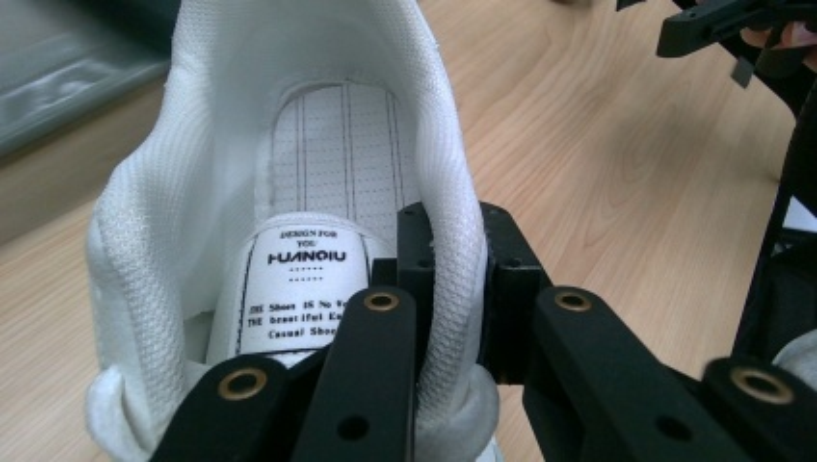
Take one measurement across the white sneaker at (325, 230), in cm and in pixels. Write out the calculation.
Actual size ≈ 7.9 cm
Edge pixels: (91, 230), (482, 230)
Size in the image = 482 − 91 = 391 px
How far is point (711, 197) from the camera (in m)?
0.347
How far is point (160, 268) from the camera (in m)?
0.087
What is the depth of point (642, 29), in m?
0.409
